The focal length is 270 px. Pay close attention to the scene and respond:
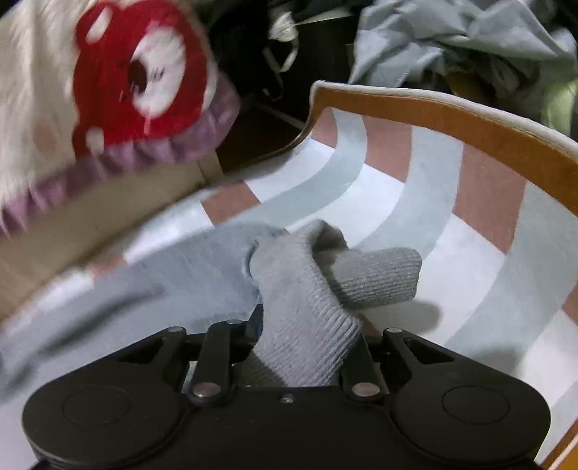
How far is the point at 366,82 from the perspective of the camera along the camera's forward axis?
222 millimetres

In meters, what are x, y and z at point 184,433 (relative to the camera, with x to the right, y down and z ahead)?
(-0.020, 0.037, 0.041)

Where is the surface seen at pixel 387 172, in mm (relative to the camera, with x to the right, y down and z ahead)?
(111, -81, 267)

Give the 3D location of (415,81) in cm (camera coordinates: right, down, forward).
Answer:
(11.5, -14.6, 18.1)

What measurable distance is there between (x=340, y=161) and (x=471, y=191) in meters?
0.19

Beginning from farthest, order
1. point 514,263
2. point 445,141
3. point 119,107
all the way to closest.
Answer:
point 119,107 > point 445,141 > point 514,263

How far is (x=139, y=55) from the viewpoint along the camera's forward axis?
0.696 feet

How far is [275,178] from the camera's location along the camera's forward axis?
365mm

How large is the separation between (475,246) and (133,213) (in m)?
0.43

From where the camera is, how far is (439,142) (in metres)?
0.19

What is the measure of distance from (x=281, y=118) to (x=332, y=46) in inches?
9.59

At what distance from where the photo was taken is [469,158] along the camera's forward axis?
16.3cm

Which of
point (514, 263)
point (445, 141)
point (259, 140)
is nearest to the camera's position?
point (514, 263)

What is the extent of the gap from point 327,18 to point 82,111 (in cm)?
31.0

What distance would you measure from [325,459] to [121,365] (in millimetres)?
57

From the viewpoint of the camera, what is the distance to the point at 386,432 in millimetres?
42

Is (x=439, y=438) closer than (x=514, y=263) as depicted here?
Yes

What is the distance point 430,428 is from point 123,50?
0.38 metres

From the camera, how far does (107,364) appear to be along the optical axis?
0.06 meters

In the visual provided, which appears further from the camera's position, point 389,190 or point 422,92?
point 389,190

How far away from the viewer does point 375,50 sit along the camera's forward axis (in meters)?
0.19

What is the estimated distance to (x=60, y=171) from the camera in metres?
0.24

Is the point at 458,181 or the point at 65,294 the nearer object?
the point at 458,181
